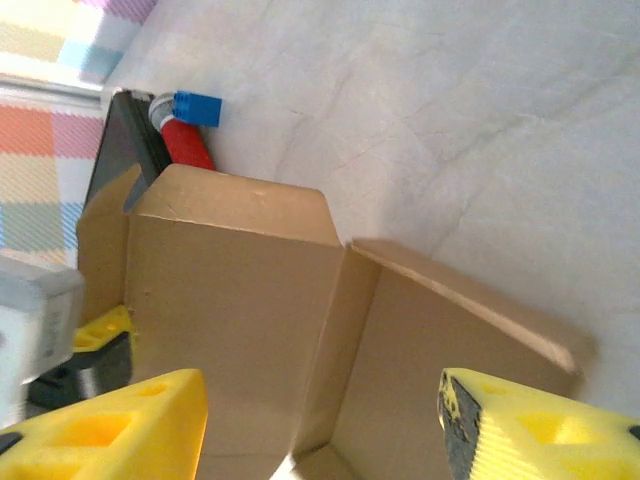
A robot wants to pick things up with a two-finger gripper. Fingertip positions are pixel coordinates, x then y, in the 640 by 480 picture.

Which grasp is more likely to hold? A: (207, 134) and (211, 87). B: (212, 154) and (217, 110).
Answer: A

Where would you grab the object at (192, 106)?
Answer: [[202, 80], [207, 139]]

